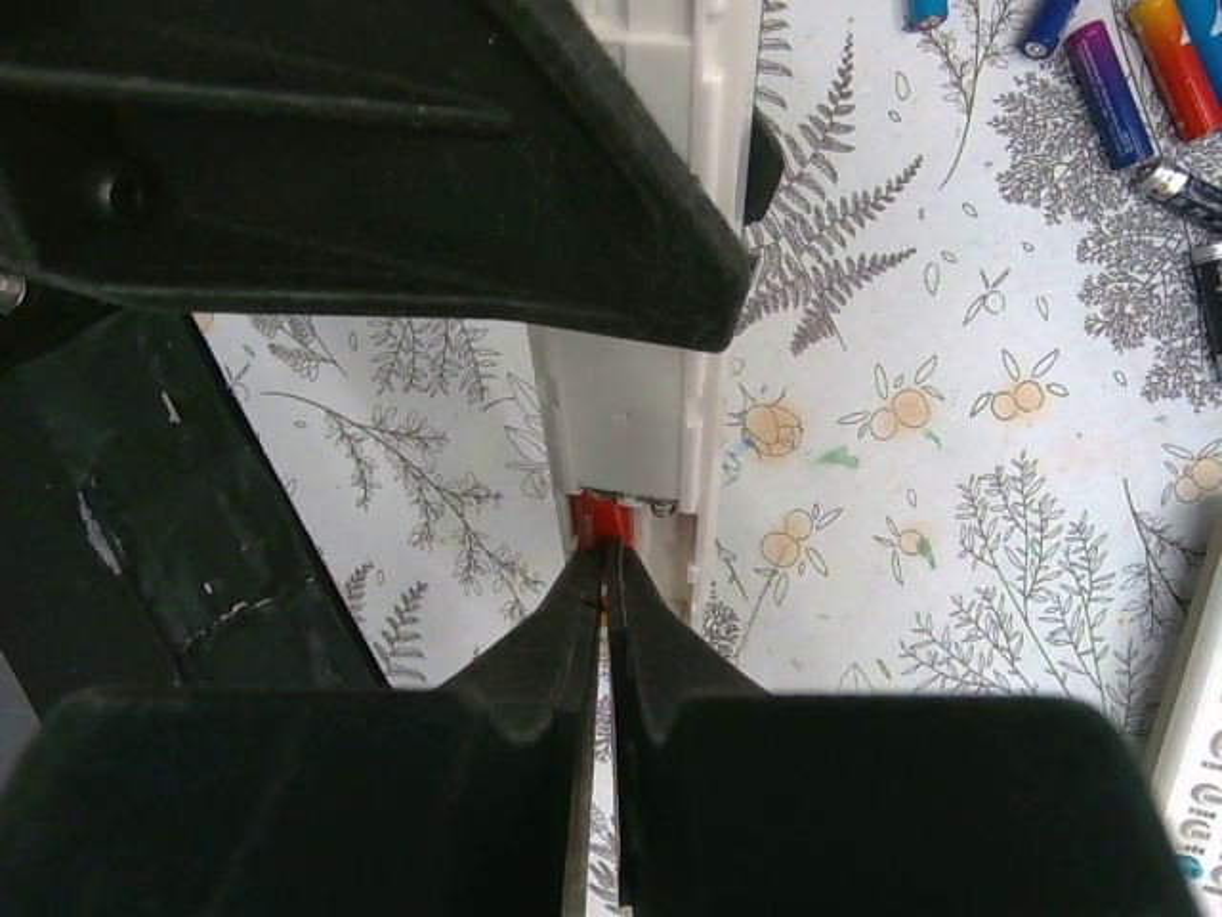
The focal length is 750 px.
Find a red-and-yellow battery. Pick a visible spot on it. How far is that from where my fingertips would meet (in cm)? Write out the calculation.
Where the fingertips would meet: pixel (604, 563), depth ≈ 14.9 cm
Red-and-yellow battery: pixel (600, 520), depth ≈ 13.6 cm
Forward = object depth − fingertip depth = 13.6 − 14.9 = -1.3 cm
Right of the fingertips ≈ -0.1 cm
Down from the fingertips ≈ -0.9 cm
Distance = √(forward² + right² + down²) = √((-1.3)² + (-0.1)² + (-0.9)²) = 1.6 cm
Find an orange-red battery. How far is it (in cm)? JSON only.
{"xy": [1173, 58], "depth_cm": 21.7}
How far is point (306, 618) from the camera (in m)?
0.260
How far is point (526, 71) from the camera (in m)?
0.074
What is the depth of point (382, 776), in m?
0.032
